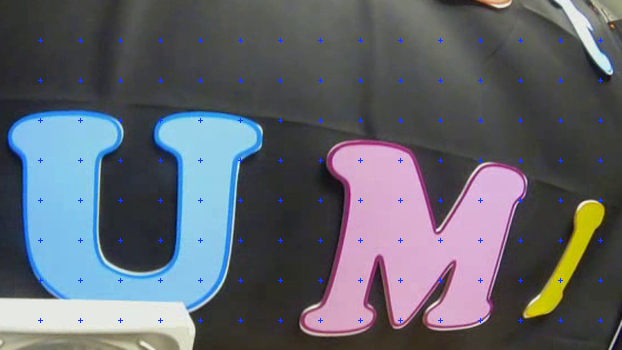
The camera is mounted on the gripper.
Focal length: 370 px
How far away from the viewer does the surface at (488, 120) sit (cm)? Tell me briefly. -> Roughly 52.7 cm.
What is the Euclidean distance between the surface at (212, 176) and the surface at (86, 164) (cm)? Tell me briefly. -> They're about 16.5 cm apart.
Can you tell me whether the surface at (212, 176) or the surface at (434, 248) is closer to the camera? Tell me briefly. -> The surface at (212, 176), by the look of it.
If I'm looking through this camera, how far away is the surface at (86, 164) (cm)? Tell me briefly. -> Looks like 38.9 cm.
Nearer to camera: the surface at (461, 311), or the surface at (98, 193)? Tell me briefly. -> The surface at (98, 193) is in front.
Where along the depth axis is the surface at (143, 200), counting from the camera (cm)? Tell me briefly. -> The camera is 41.4 cm from the surface at (143, 200).
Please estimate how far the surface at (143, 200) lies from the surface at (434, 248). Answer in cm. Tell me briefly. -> About 41.3 cm.
